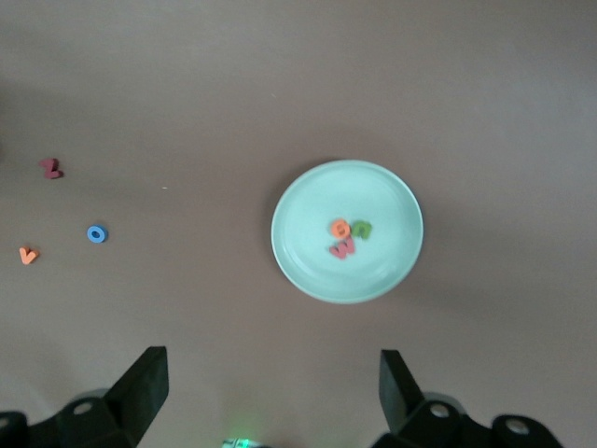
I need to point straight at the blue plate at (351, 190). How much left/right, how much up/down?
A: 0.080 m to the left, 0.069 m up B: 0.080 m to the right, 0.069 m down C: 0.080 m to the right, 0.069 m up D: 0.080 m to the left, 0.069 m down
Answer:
C: 0.080 m to the right, 0.069 m up
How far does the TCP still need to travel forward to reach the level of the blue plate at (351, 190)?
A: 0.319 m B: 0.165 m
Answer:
A: 0.319 m
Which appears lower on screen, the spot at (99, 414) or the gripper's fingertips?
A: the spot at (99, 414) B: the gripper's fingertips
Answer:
A: the spot at (99, 414)
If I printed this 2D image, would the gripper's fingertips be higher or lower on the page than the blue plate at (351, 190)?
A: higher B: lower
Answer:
B: lower
